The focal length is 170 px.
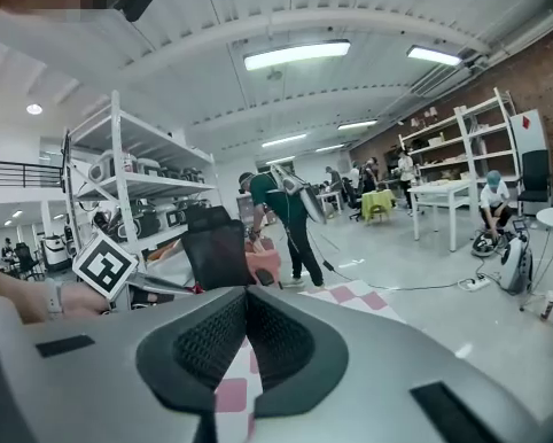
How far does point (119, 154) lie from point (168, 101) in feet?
7.03

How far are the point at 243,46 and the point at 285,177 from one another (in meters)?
1.69

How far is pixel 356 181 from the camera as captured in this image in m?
5.11

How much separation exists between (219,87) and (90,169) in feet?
7.44

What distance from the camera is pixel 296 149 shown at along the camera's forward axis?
523.7 cm

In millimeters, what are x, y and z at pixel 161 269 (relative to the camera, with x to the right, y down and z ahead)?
(-1129, 509, 1484)

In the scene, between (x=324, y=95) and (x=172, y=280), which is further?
(x=324, y=95)

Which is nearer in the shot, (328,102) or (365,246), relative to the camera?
(365,246)

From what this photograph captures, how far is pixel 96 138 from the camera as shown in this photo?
800 millimetres

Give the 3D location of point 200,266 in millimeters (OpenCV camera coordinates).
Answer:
(-585, 368, 1262)

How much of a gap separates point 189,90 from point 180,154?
3.927 ft

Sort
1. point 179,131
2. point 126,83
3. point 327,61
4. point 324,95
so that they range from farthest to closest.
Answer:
1. point 324,95
2. point 179,131
3. point 327,61
4. point 126,83

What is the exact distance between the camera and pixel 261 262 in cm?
172.4

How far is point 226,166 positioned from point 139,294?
5.67 meters

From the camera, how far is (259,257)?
67.30 inches

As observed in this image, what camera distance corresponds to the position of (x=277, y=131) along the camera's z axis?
4.65 meters

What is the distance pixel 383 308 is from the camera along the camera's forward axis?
45.5 centimetres

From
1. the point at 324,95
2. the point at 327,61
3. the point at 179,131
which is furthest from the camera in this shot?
the point at 324,95

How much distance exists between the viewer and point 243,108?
301.1cm

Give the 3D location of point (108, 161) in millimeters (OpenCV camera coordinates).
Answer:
(-1126, -388, 792)

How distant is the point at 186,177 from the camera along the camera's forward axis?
1845mm

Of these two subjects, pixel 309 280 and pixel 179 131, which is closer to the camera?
pixel 309 280

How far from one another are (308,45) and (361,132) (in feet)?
15.18
